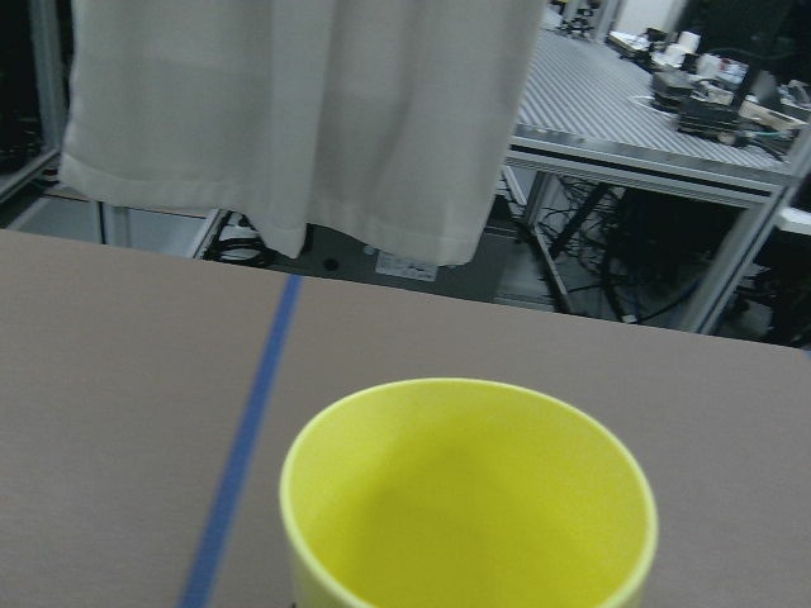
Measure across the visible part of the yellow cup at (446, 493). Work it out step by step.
Real span: about 7.3 cm
Opposite edges: (281, 493), (650, 493)
Apparent span = 650 - 281 = 369 px
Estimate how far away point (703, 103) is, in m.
1.131
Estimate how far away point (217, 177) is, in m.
0.988
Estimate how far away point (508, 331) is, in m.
0.403
